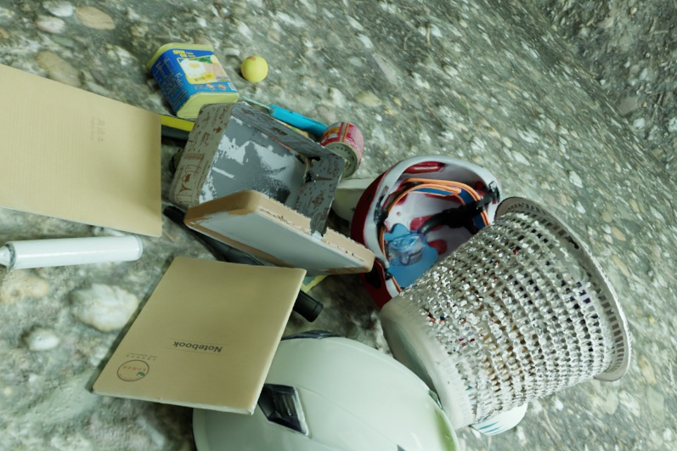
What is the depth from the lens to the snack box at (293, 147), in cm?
108.9
